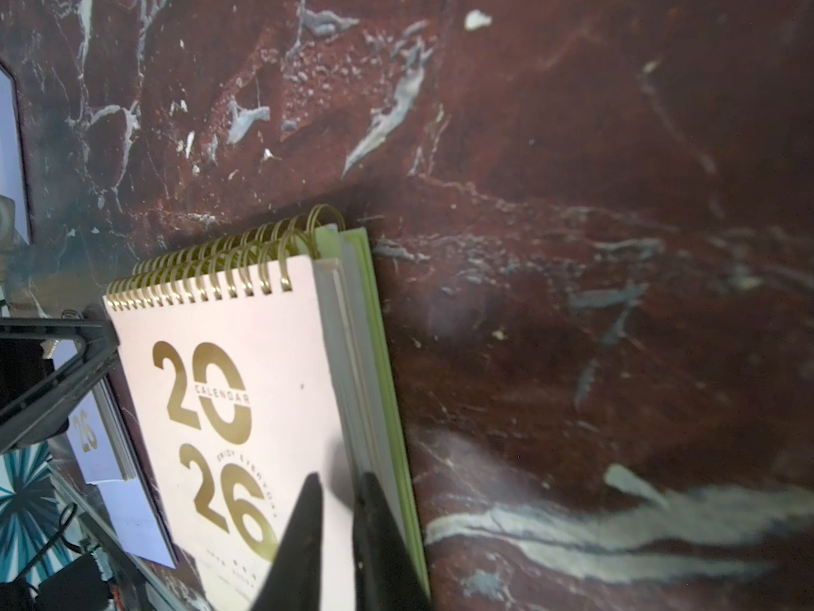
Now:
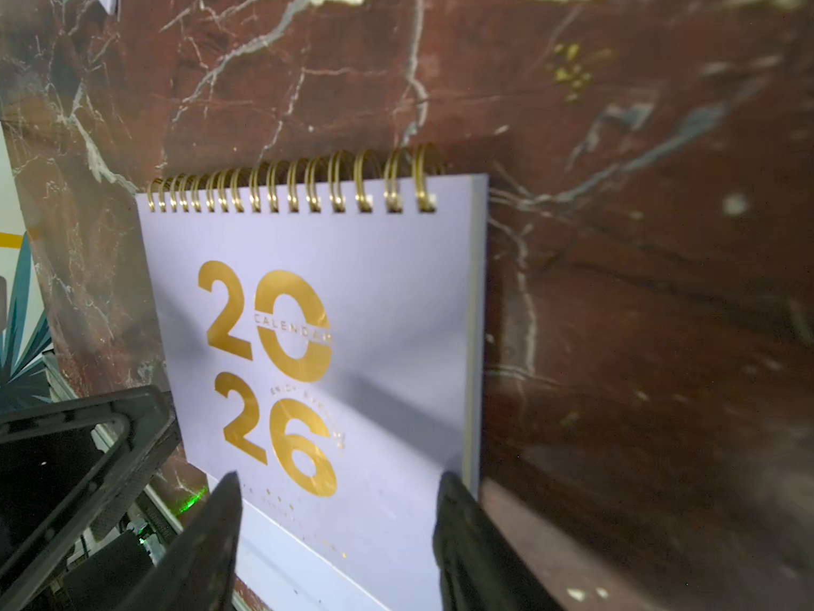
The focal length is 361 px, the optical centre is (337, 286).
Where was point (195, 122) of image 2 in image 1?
[59, 282]
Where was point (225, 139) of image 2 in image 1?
[67, 287]
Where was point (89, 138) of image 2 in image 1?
[36, 300]
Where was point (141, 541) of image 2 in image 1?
[92, 554]
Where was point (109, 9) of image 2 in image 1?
[29, 243]
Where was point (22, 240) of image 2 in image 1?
hidden
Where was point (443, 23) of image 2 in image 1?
[86, 240]
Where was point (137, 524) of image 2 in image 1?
[91, 545]
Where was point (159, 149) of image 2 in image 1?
[54, 297]
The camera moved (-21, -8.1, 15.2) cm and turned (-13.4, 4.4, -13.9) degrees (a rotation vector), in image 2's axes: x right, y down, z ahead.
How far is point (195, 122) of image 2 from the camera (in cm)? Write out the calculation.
Match in image 1: (59, 282)
Lens distortion: small, but non-square pixels can throw off triangulation
Depth ≈ 15.0 cm
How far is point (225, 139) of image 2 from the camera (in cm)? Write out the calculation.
Match in image 1: (67, 287)
Lens distortion: small, but non-square pixels can throw off triangulation
Depth ≈ 14.1 cm
